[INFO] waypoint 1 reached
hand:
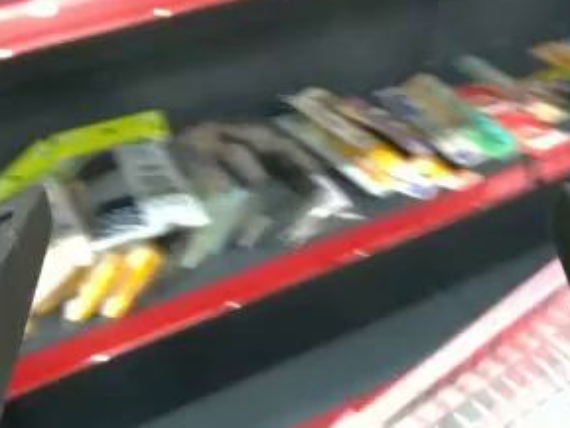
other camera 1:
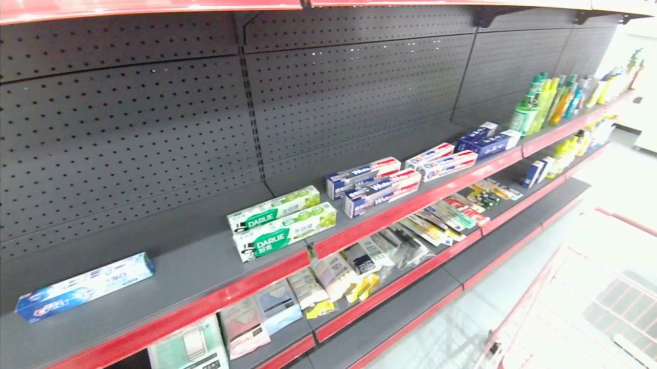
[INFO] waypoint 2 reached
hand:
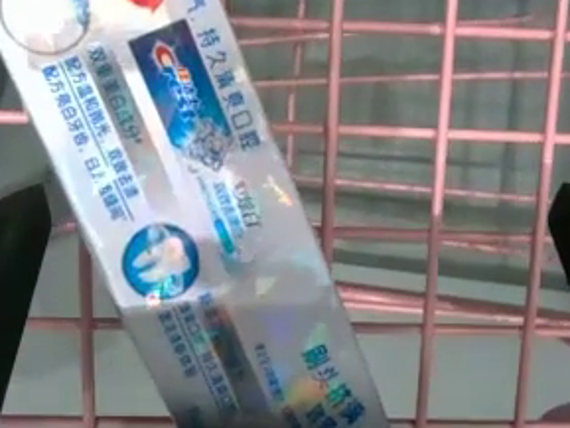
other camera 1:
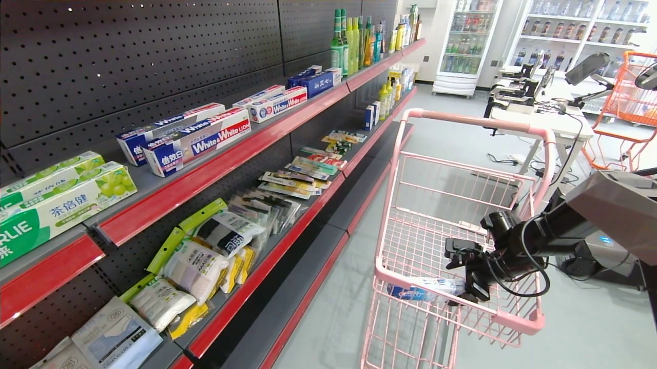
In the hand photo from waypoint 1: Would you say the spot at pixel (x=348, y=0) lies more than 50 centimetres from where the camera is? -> Yes
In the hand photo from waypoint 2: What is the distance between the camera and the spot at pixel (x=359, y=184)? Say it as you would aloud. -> Seventy-six centimetres
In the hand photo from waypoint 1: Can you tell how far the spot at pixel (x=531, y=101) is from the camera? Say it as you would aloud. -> One hundred fourteen centimetres
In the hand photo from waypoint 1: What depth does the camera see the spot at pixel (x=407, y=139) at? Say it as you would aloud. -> One hundred five centimetres
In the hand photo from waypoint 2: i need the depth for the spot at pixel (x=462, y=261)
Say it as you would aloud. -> Seventy-nine centimetres
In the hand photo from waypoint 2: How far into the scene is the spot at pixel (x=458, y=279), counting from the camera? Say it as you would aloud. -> Seventy-nine centimetres
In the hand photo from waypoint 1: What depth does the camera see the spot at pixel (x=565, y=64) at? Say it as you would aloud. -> One hundred twenty-one centimetres
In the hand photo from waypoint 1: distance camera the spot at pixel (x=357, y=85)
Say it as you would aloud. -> One hundred twenty centimetres
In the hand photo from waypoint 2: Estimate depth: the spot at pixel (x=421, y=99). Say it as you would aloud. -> Seventy-five centimetres
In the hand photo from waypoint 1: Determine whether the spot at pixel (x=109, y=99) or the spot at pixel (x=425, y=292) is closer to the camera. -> The spot at pixel (x=109, y=99)
